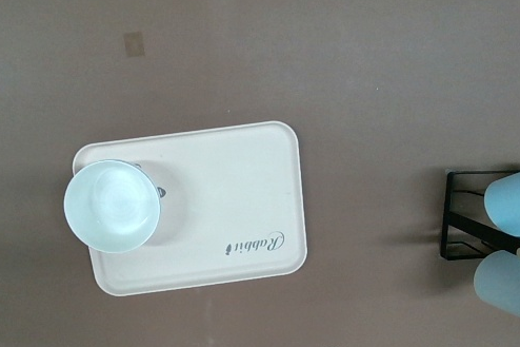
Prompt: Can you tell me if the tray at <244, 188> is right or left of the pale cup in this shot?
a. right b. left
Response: a

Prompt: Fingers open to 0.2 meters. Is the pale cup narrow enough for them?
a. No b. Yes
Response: b

